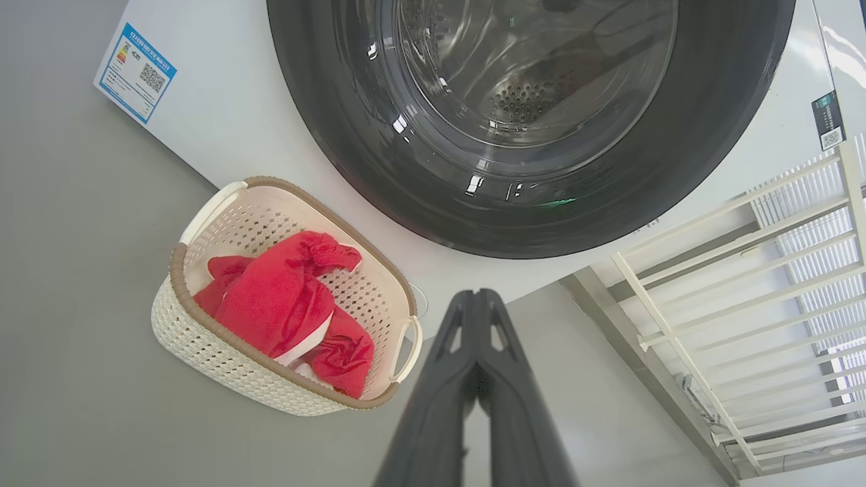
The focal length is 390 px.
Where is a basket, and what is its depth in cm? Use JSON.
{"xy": [259, 209], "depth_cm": 52.1}
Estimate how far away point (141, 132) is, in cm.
52.7
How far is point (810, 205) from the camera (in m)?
1.546
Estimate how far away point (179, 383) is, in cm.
43.7
